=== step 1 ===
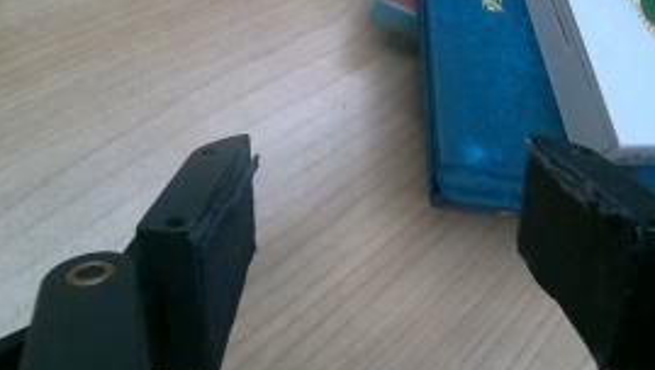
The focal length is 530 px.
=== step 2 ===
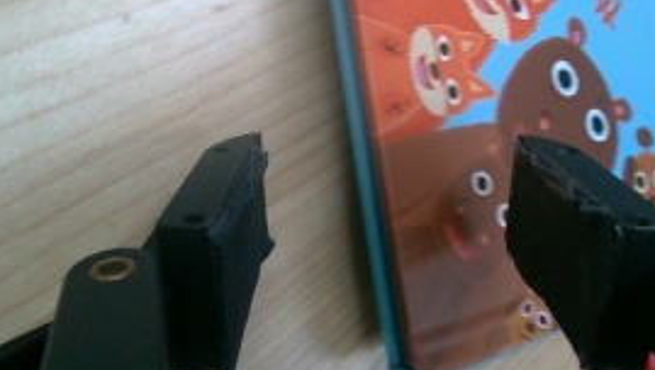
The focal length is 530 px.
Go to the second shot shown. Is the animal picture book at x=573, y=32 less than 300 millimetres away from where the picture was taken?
yes
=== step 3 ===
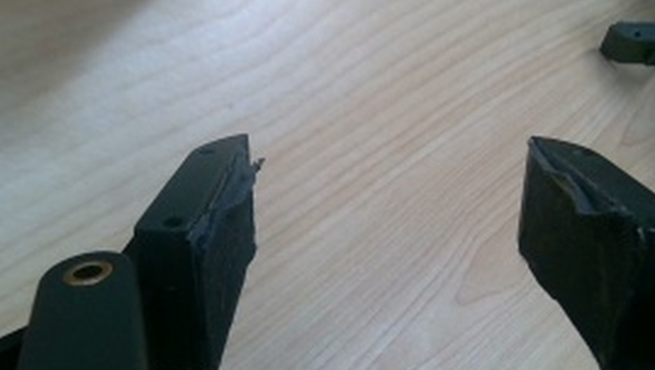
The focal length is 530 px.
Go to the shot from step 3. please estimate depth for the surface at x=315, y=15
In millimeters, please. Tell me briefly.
185 millimetres.
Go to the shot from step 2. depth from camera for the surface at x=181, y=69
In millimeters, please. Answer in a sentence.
The surface at x=181, y=69 sits about 107 millimetres away.
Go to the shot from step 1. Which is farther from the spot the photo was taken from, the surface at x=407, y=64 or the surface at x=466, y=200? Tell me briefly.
The surface at x=407, y=64, by depth.
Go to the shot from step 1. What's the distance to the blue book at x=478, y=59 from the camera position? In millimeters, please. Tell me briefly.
Maybe 152 millimetres.
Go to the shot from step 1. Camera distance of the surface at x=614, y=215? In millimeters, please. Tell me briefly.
73 millimetres from the camera.
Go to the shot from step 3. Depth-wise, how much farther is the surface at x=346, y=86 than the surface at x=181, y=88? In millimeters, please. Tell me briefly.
by 27 millimetres
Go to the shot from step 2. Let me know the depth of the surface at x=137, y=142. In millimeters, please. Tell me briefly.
101 millimetres from the camera.
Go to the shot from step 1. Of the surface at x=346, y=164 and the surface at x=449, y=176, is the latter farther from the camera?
no
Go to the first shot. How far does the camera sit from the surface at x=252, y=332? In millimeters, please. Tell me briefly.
Somewhere near 137 millimetres.
